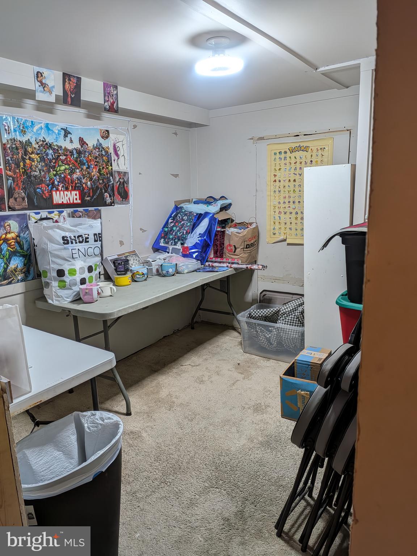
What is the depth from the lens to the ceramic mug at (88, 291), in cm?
252.8
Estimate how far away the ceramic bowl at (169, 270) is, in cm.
310.7
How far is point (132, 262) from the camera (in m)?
3.117
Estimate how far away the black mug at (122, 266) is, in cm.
286.1
